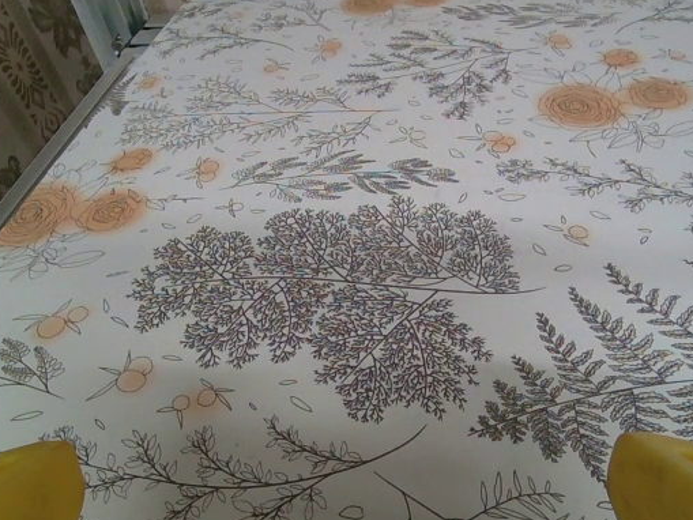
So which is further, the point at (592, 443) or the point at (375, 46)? the point at (375, 46)
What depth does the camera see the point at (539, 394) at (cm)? roughly 17.3 cm
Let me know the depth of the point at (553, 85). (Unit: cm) roughly 29.1 cm
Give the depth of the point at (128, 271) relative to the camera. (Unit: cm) roughly 22.5 cm
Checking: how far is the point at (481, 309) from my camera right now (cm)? roughly 19.6 cm
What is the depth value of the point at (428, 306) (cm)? roughly 19.9 cm
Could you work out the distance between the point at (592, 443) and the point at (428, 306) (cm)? roughly 7.0 cm
